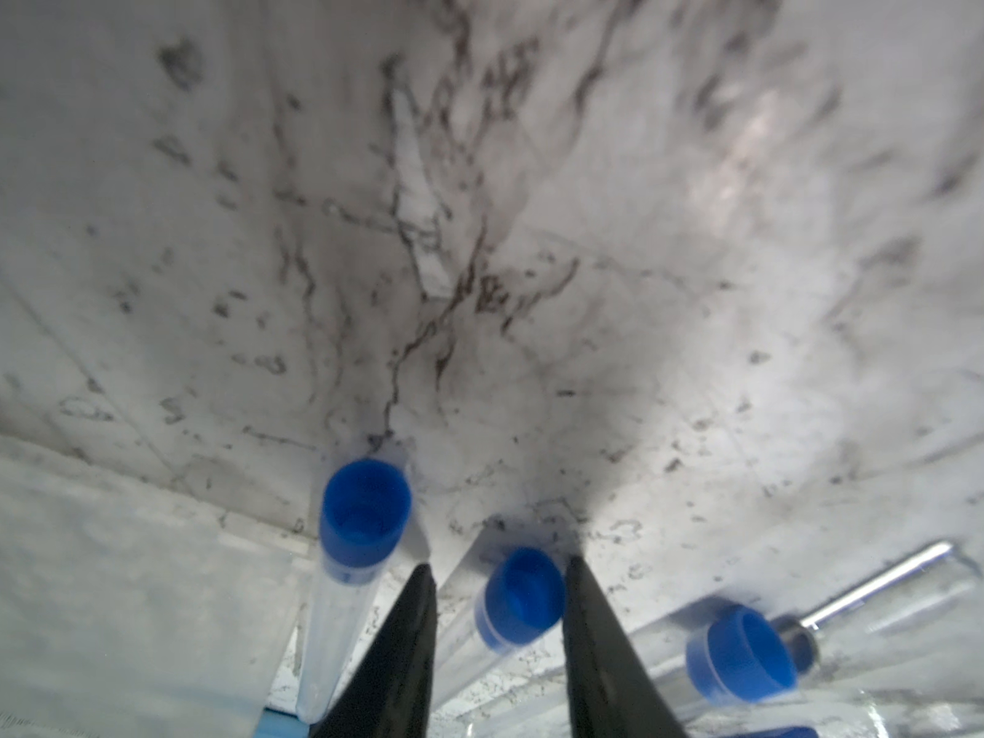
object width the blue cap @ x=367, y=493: 1.4 centimetres
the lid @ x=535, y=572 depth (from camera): 8.8 centimetres
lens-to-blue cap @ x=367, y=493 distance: 7.3 centimetres
